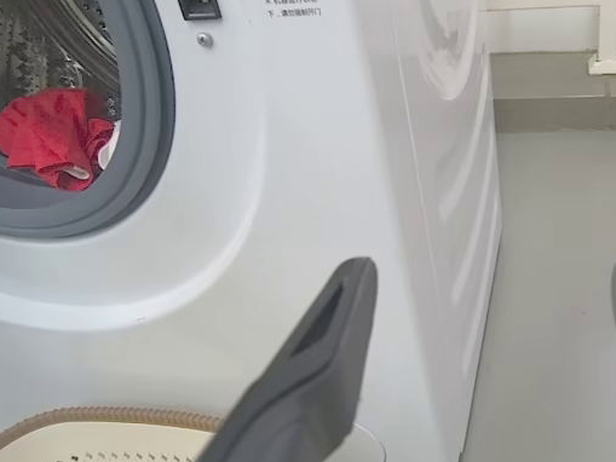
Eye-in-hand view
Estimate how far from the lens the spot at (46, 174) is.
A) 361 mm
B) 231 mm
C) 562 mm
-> C) 562 mm
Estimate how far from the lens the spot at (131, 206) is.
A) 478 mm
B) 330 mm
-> A) 478 mm
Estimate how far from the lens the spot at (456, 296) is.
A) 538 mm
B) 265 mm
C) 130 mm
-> A) 538 mm
